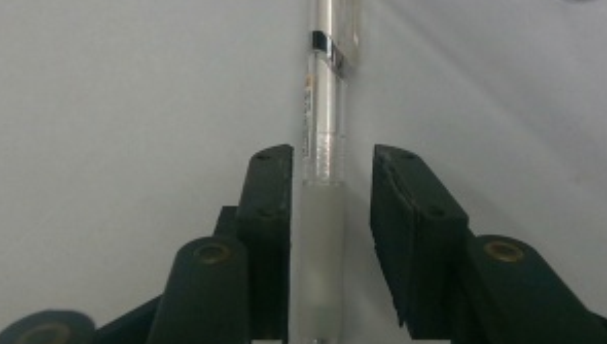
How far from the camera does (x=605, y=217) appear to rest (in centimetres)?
12.1

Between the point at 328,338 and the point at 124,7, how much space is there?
11.7 cm

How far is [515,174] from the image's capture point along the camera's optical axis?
12.4cm

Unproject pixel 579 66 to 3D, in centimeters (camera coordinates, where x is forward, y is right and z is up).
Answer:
(12.5, 7.7, 2.9)

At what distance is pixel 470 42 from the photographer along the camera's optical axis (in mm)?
128

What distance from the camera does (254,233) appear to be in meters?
0.073

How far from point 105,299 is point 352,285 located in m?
0.071

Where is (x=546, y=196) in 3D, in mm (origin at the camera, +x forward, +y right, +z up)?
(122, 66, -7)

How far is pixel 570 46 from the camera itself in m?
0.126

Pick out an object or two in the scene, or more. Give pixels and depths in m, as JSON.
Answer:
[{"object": "pen", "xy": [324, 165], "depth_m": 0.114}]

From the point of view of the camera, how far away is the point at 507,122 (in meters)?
0.125

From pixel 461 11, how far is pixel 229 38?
0.227 feet

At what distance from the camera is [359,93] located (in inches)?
5.09

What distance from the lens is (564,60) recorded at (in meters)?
0.126

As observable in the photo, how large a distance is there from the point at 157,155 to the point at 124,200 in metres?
0.017
